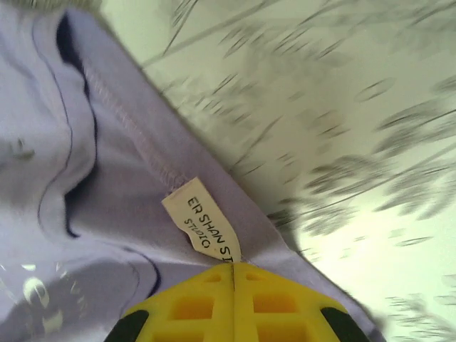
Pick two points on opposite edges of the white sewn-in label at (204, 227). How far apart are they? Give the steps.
Real size ≈ 1.8 cm
Edge pixels: (189, 238), (223, 215)
Apparent size = √((223 - 189)² + (238 - 215)²) = 41 px
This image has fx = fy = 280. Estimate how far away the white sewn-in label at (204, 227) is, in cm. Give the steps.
Distance = focal length · real size / apparent size = 280 · 1.8 / 41 = 12.3 cm
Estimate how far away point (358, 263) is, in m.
0.110
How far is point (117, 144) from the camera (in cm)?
12.4
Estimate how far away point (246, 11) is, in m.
0.091
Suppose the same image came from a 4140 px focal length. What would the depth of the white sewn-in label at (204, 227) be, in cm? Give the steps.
Distance = focal length · real size / apparent size = 4140 · 1.8 / 41 = 181.8 cm
